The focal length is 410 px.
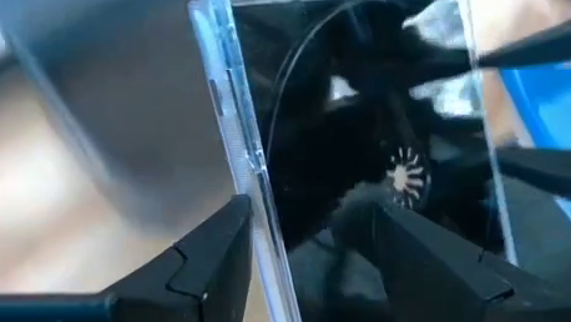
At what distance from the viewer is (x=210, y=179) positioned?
249mm

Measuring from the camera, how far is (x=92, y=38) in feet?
0.879

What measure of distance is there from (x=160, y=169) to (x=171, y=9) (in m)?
0.135

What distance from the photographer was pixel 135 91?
260mm

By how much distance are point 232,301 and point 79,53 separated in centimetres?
24.1

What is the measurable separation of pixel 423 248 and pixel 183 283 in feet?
0.150

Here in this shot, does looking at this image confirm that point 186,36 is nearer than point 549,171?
No

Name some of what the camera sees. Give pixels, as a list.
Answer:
- dark jewel case (372,132)

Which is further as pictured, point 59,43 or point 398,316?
point 59,43

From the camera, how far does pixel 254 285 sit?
229mm

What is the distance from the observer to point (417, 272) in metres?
0.082

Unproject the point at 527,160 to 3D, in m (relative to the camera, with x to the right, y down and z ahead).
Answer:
(0.110, 0.000, 0.181)

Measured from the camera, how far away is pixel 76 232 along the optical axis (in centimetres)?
21.0

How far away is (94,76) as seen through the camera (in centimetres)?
25.5

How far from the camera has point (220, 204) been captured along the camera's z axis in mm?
243

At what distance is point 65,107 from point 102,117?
22 millimetres

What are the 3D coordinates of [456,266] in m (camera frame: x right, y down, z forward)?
(0.030, 0.018, 0.070)

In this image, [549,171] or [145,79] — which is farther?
[145,79]
